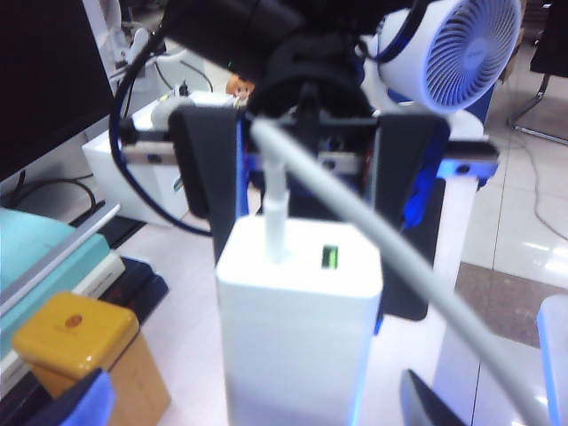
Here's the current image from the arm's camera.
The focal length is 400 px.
Q1. How far is the charger from the tool's pointing line, up or down, in the wrist camera image (cm)?
A1. 0.6cm up.

Q2. am i left of the charger
A2. Yes

Q3. how far forward must the claw go to be level with the charger
Answer in cm.
A3. Approximately 0.9cm.

